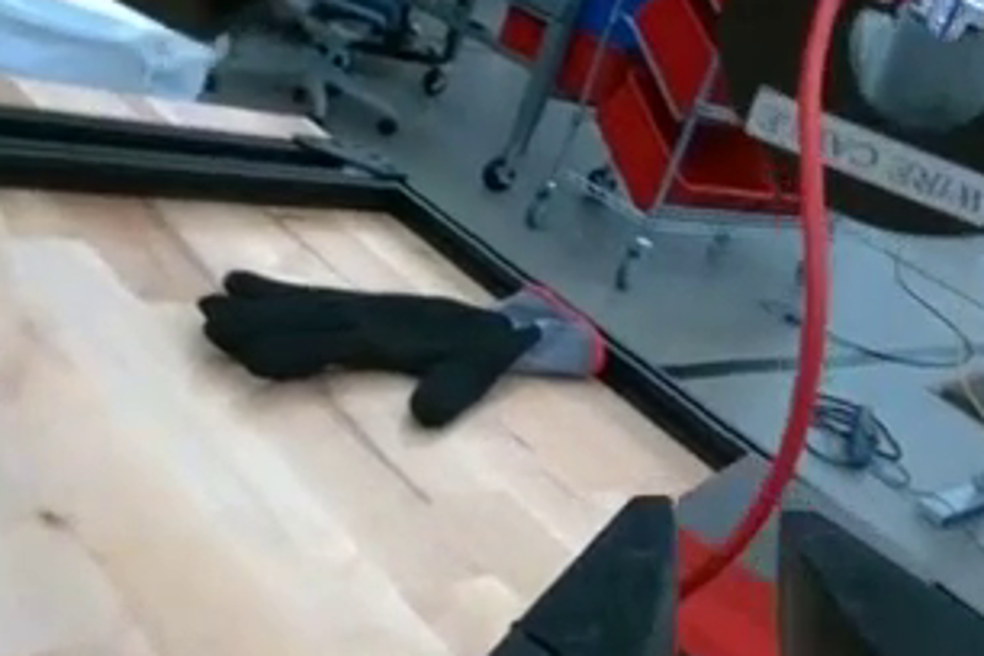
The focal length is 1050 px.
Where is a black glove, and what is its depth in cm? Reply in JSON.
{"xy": [294, 332], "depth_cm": 48.3}
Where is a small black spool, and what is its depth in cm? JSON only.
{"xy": [930, 175], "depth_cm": 17.3}
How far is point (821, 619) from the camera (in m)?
0.085
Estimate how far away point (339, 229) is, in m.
0.662
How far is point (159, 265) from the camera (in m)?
0.524
